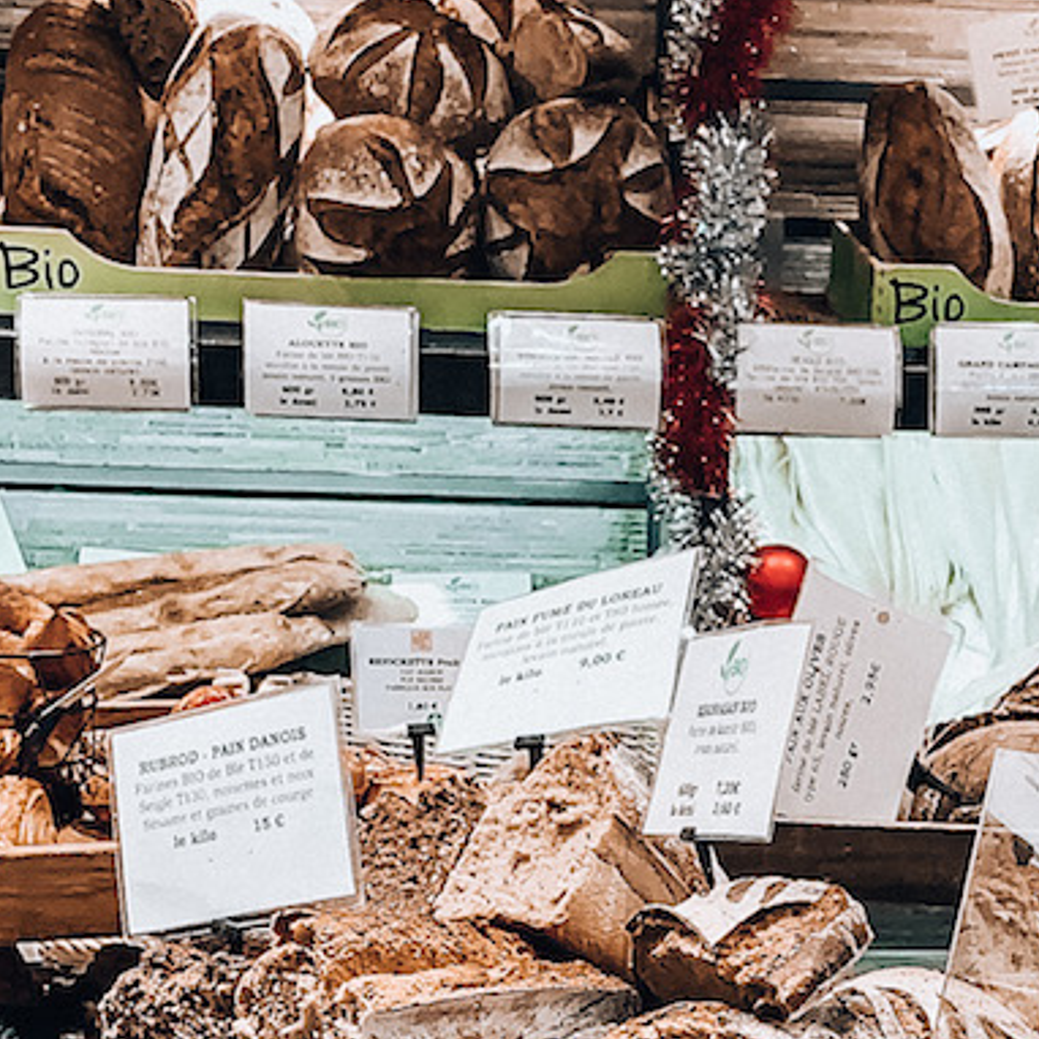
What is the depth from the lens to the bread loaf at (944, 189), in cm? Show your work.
Opposite edges: (938, 85), (968, 278)
Physical span parallel to the image plane ≈ 23.1 cm
Span in the image = √((968 - 938)² + (278 - 85)²) = 195 px
Focal length ≈ 2210 px
Distance = focal length × physical span / span in the image = 2210 × 23.1 / 195 = 261.8 cm
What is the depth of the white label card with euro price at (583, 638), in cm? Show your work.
Opposite edges: (441, 747), (695, 551)
Physical span parallel to the image plane ≈ 22.0 cm
Span in the image = √((695 - 441)² + (747 - 551)²) = 321 px
Distance = focal length × physical span / span in the image = 2210 × 22.0 / 321 = 151.5 cm
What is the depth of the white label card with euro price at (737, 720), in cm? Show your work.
Opposite edges: (755, 623), (712, 840)
Physical span parallel to the image plane ≈ 14.7 cm
Span in the image = √((755 - 712)² + (840 - 623)²) = 221 px
Distance = focal length × physical span / span in the image = 2210 × 14.7 / 221 = 147.0 cm
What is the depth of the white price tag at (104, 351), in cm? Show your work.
Opposite edges: (17, 350), (193, 354)
Physical span parallel to the image plane ≈ 18.9 cm
Span in the image = √((193 - 17)² + (354 - 350)²) = 176 px
Distance = focal length × physical span / span in the image = 2210 × 18.9 / 176 = 237.3 cm
